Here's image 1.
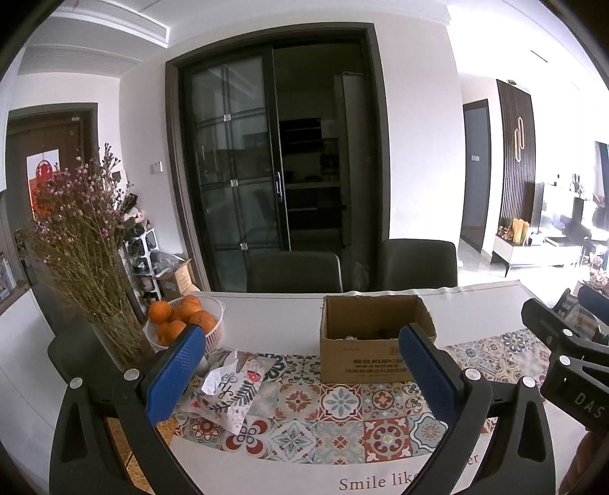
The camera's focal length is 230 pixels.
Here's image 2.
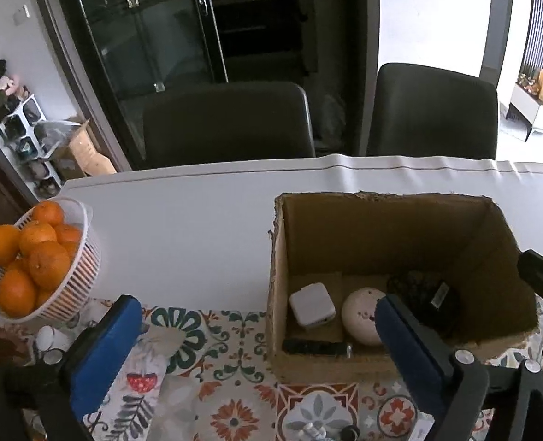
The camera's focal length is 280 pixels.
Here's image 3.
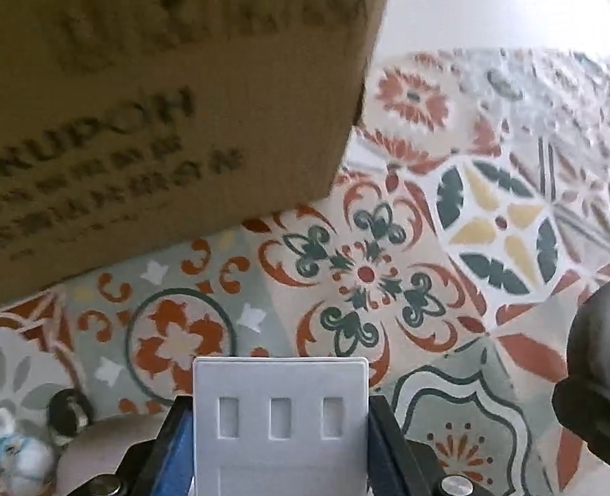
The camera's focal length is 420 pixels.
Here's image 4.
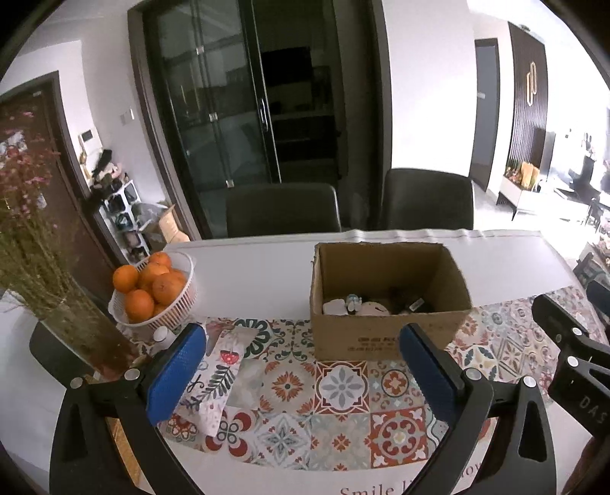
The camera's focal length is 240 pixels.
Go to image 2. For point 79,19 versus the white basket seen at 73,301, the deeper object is point 79,19.
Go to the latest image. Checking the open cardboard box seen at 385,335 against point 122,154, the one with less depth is the open cardboard box seen at 385,335.
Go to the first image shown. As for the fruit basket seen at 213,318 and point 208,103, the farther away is point 208,103.
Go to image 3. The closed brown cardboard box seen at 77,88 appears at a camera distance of 0.1 meters.
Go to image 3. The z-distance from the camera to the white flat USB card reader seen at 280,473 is 0.1 meters.
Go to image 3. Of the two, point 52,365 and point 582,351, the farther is point 52,365.
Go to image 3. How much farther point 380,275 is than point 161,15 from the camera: 0.1 meters.
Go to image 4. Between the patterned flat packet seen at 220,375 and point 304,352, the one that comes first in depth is the patterned flat packet seen at 220,375.
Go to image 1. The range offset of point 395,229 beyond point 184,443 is 1.2 meters.
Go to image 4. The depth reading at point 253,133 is 1.3 meters.
